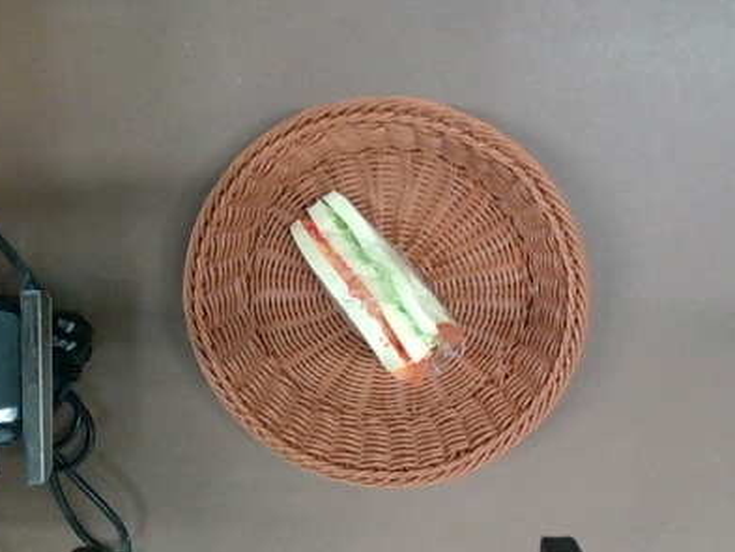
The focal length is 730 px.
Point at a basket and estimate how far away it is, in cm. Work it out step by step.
Position in the image: (255, 392)
Endpoints: (184, 291), (588, 291)
Apparent span = 588 - 184 = 404 px
Real span ≈ 29.0 cm
Depth = focal length * real span / apparent span = 730 * 29.0 / 404 = 52.4 cm
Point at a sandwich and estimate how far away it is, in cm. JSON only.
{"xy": [369, 285], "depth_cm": 47.8}
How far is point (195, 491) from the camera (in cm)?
63.5
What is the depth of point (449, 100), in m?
0.535
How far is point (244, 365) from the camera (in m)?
0.562
